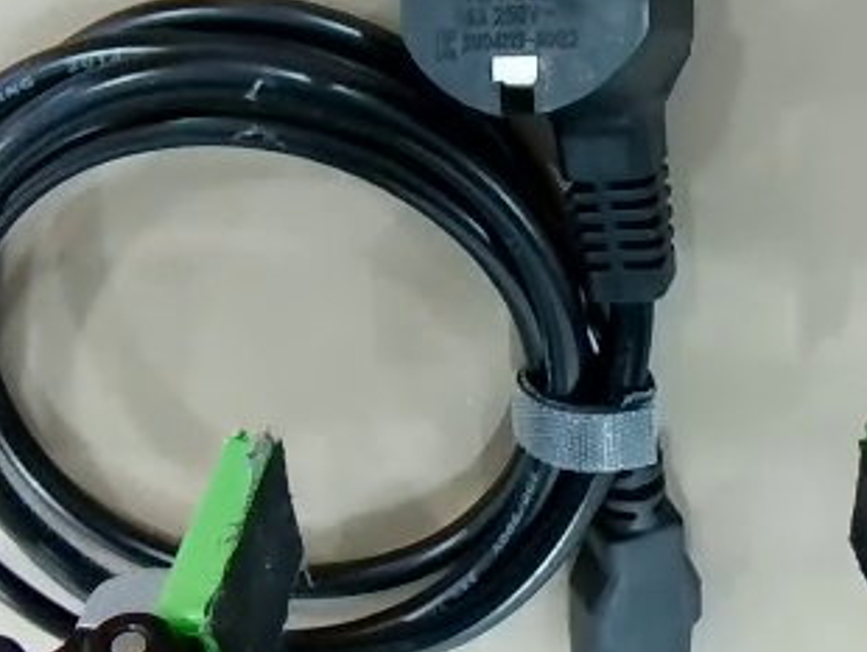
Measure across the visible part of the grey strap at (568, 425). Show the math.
Physical size ≈ 2.3 cm
Endpoints: (512, 423), (657, 430)
Size in the image = sqrt((657 - 512)^2 + (430 - 423)^2) = 145 px
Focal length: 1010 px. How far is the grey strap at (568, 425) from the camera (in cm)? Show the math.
Distance from the camera = focal length * physical size / size in the image = 1010 * 2.3 / 145 = 16.0 cm
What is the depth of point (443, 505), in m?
0.175
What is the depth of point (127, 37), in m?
0.132
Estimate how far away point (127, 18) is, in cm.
13.7
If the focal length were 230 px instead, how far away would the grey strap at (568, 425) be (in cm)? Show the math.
Distance from the camera = focal length * physical size / size in the image = 230 * 2.3 / 145 = 3.6 cm
